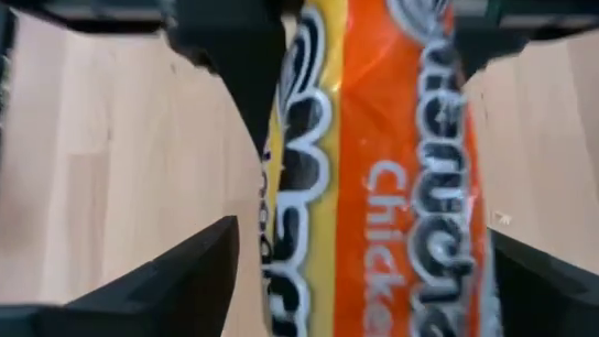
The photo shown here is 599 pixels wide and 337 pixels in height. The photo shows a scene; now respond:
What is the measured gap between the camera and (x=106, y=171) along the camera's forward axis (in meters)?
0.28

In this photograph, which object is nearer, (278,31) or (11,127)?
(278,31)

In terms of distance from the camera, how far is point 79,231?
0.27 meters

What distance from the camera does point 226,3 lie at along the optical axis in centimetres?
7.8

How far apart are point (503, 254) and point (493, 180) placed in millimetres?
215

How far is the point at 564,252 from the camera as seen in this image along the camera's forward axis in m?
0.25

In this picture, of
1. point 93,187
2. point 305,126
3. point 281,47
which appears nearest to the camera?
point 305,126

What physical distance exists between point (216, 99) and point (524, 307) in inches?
10.23

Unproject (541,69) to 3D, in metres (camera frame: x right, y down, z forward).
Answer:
(0.194, -0.079, 0.286)

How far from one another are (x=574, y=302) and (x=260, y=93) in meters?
0.08

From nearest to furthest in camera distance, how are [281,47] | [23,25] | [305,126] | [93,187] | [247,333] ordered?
1. [305,126]
2. [281,47]
3. [247,333]
4. [93,187]
5. [23,25]

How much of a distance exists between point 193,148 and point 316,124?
23.5 cm

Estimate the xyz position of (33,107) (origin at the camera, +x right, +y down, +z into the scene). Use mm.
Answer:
(-217, -50, 294)

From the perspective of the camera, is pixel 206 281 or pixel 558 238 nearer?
pixel 206 281

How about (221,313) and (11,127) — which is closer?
(221,313)

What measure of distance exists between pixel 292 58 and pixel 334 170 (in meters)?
0.02

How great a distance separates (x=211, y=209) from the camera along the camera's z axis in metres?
0.27

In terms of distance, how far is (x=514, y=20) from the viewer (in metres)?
0.08

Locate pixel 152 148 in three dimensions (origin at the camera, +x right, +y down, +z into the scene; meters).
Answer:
(-0.115, -0.016, 0.282)

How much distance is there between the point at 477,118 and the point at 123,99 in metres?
0.28

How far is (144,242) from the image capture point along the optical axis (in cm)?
26.5

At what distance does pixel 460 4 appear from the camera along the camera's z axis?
0.08 meters

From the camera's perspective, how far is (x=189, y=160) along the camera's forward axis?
27.9 cm
